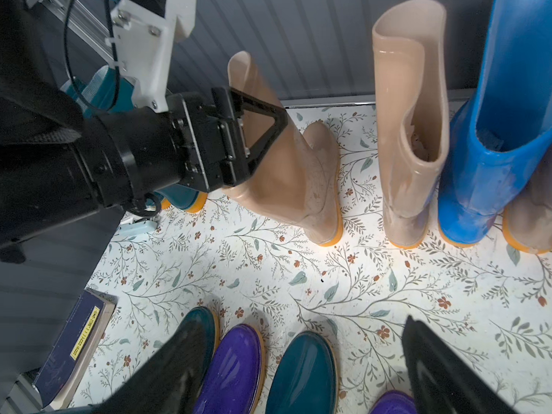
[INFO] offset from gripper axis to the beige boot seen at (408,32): 8.4 centimeters to the right, then 10.3 centimeters up
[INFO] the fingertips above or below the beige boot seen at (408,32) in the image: below
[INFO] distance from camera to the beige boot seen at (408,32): 21.6 centimeters
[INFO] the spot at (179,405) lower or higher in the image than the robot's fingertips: lower
